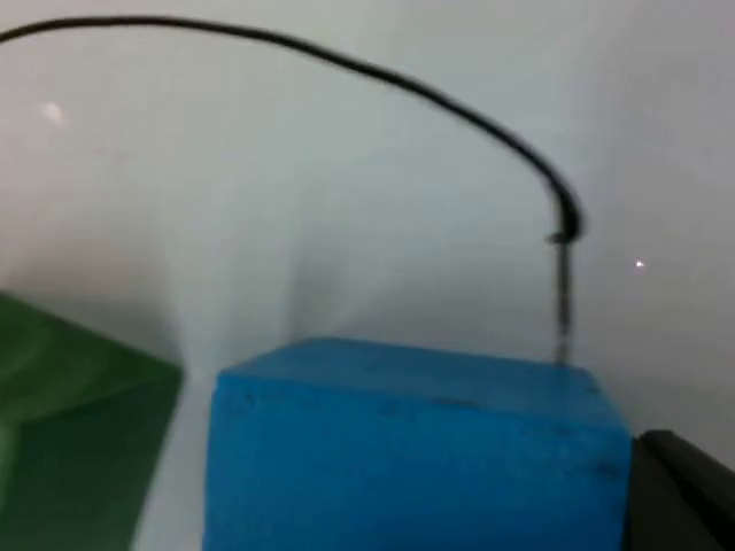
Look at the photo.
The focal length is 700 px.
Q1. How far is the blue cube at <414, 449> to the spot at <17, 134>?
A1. 11.1 centimetres

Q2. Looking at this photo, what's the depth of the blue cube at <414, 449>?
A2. 9.2 centimetres

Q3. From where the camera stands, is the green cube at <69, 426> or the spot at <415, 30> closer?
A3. the green cube at <69, 426>

